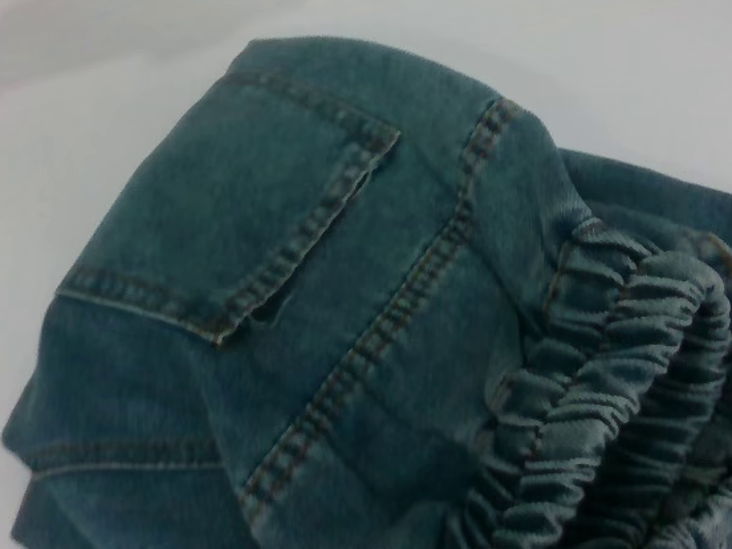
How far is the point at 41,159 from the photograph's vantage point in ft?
1.177

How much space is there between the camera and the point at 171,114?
35.9 cm

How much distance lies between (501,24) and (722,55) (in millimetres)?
90

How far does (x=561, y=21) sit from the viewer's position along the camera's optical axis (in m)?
0.349

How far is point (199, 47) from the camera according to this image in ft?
1.236

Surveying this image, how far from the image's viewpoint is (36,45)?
15.51 inches

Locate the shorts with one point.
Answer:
(322, 318)

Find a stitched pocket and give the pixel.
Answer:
(242, 232)

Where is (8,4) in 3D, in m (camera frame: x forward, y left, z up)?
(0.411, 0.183, 0.138)

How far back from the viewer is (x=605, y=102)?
0.325 m

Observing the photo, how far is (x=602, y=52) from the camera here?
337 millimetres

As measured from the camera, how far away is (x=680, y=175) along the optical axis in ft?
0.998

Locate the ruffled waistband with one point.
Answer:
(614, 399)

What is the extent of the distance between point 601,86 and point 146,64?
0.205 m

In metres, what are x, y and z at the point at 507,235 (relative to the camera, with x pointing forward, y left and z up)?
(0.263, -0.046, 0.013)

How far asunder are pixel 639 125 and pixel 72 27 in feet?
0.890

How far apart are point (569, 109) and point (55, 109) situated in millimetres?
231
